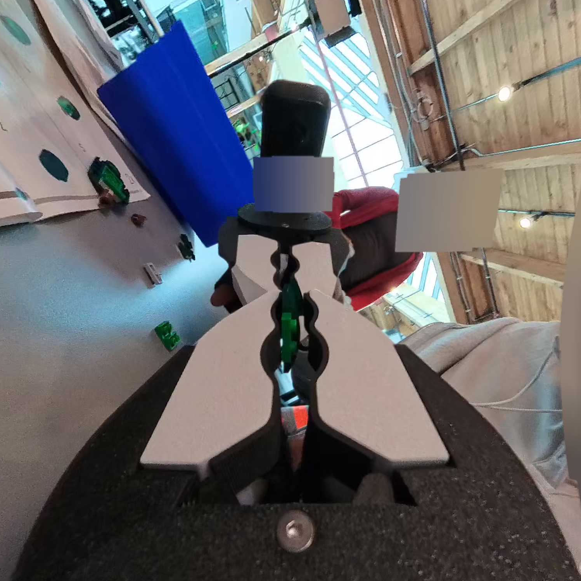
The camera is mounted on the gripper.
Comparing the spot at (150, 403) and the spot at (462, 319), the more distant object is the spot at (462, 319).
Of the spot at (435, 376) and the spot at (403, 159), the shallower in depth is the spot at (435, 376).
The additional distance from the camera to the spot at (109, 144), beyond the spot at (23, 286), is 182 millimeters.
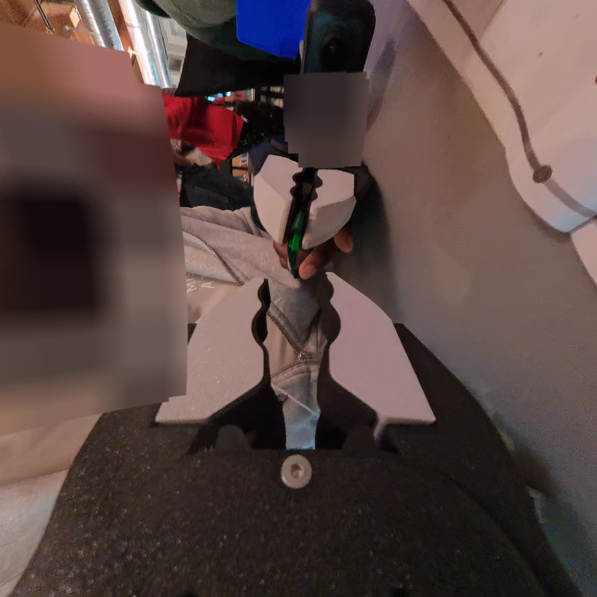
Comparing the spot at (267, 209) and the spot at (253, 131), the more distant object is the spot at (253, 131).
Of the spot at (73, 19) and the spot at (505, 424), the shallower in depth is the spot at (505, 424).
The additional distance from the camera to the spot at (432, 311), beyond the spot at (385, 415), is 73 millimeters.
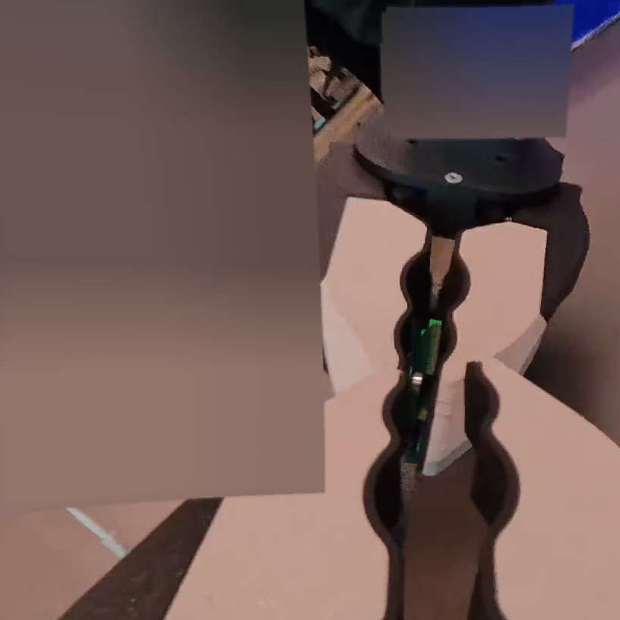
Comparing the spot at (604, 362) and the spot at (353, 305), the more distant object is the spot at (604, 362).
Of the spot at (457, 587) and the spot at (563, 615), the shallower in depth is the spot at (563, 615).
